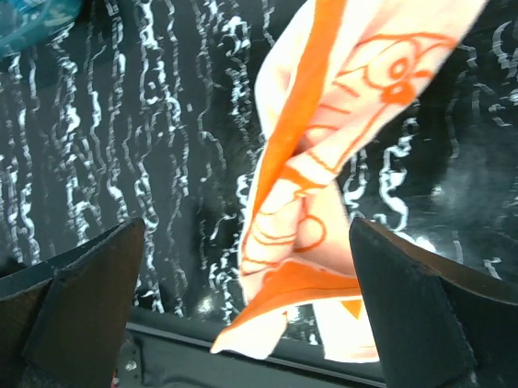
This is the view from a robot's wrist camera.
Input: How far should you strafe to line up with the towel at (382, 20)? Reply in plain English.
Output: Should be 129 millimetres right.
Input: After going 630 millimetres forward, am I still short of the towel at (382, 20)?
Output: Nope
